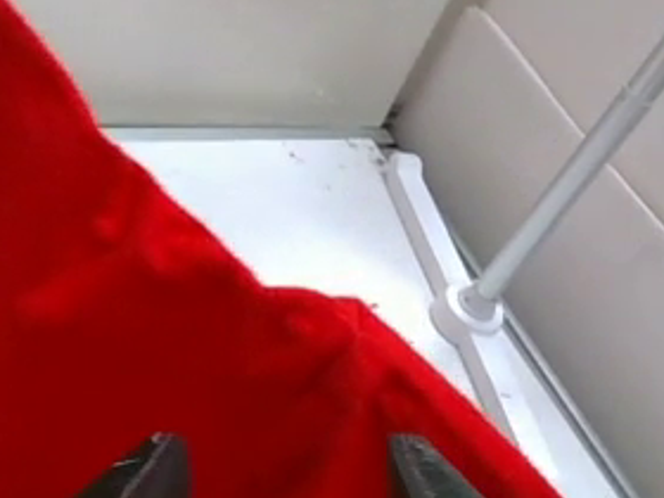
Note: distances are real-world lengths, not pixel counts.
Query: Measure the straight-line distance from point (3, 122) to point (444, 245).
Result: I get 700 mm.
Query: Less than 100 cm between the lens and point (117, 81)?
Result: yes
